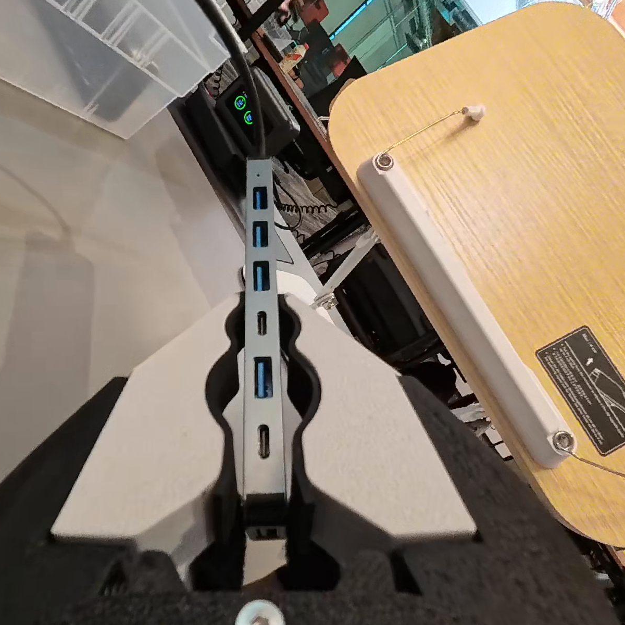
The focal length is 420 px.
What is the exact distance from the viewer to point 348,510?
66 mm

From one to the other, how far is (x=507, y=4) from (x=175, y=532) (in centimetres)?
594.2

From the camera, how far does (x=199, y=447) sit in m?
0.074

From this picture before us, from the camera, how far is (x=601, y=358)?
278 millimetres

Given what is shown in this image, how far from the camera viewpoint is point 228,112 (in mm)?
453

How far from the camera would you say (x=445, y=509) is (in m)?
0.068

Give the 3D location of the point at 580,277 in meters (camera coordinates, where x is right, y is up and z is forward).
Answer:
(0.168, 0.020, 0.292)

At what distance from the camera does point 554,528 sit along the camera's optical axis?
67 mm

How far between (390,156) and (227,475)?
0.809 ft

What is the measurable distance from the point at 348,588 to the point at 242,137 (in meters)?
0.464

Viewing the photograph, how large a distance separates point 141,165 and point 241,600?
0.307 meters

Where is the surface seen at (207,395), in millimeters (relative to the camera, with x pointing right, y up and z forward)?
(-23, -18, 88)

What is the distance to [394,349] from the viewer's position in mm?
1700

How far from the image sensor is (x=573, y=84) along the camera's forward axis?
0.333 meters

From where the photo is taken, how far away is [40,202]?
0.609ft

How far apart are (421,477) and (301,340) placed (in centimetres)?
4.6

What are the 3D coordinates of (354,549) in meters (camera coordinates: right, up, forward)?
(0.006, -0.038, 0.066)
